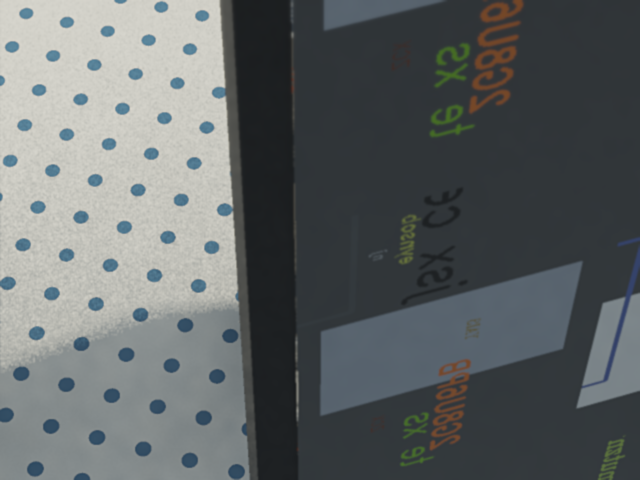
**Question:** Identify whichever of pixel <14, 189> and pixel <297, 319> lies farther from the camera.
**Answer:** Pixel <14, 189>.

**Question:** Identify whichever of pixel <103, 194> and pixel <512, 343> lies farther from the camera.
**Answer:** Pixel <103, 194>.

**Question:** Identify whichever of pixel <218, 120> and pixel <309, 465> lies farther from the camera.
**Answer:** Pixel <218, 120>.

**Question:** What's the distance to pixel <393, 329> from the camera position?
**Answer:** About 39.7 centimetres.

